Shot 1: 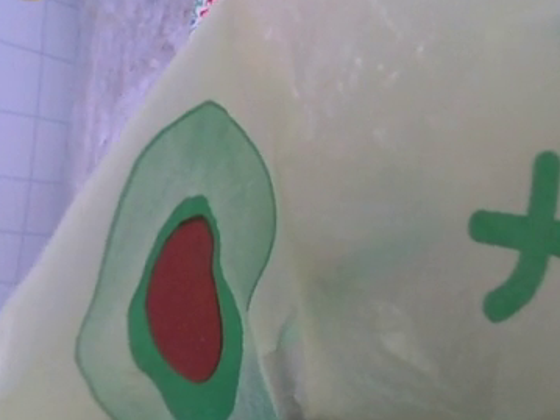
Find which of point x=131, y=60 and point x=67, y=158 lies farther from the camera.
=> Point x=67, y=158
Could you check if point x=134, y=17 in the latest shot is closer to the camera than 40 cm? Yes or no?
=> No
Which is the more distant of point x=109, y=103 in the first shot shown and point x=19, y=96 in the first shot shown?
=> Point x=19, y=96 in the first shot shown
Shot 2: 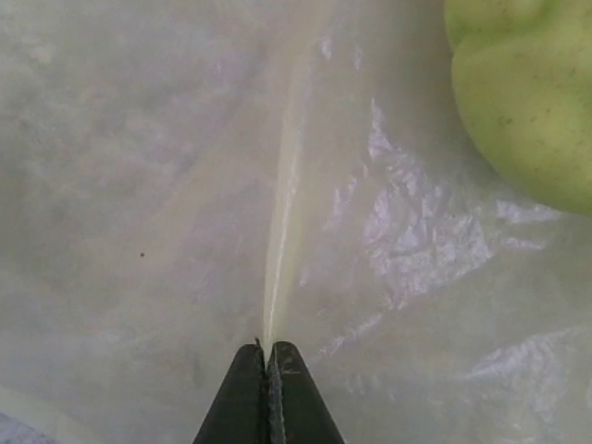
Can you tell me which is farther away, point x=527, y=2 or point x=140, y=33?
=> Point x=140, y=33
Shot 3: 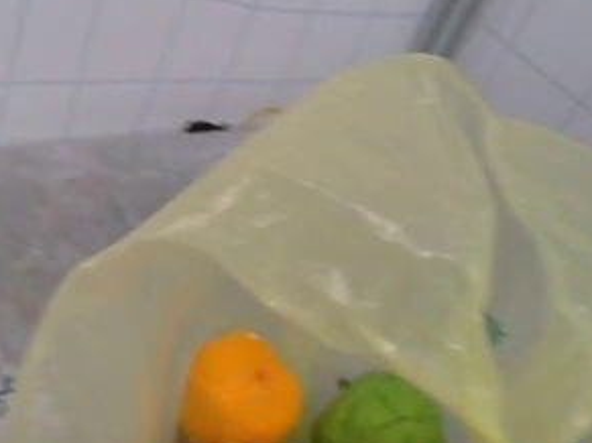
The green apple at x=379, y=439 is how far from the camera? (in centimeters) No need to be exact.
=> 41 cm
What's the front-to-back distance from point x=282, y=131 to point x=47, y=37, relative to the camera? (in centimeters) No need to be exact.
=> 32 cm
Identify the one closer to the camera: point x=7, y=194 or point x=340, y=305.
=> Point x=340, y=305
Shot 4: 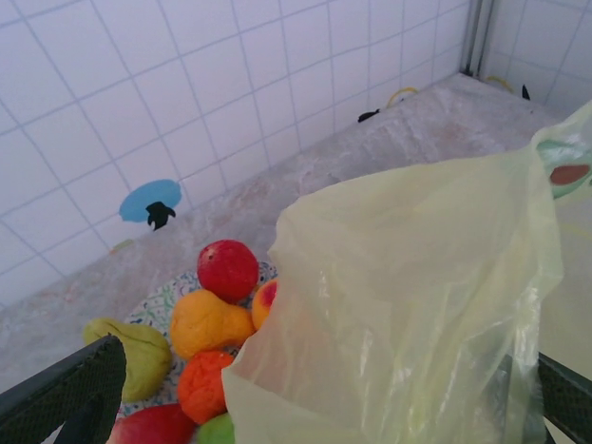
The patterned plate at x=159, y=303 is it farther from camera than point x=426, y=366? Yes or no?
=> Yes
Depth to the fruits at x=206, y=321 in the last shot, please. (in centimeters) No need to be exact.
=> 34 cm
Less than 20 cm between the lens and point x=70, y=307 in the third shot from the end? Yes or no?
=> Yes
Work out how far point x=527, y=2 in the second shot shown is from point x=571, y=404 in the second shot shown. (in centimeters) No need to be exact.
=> 7 cm
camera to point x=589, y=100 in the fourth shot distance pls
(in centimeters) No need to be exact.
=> 59 cm
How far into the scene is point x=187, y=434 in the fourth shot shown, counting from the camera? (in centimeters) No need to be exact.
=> 32 cm
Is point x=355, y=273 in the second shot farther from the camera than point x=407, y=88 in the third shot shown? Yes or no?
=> No
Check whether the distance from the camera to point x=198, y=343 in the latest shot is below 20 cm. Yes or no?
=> No
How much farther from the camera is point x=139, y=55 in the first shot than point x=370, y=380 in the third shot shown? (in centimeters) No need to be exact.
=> 16 cm
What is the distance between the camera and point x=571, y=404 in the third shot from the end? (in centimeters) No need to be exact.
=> 10 cm
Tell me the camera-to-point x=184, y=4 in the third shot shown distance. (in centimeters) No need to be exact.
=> 63 cm
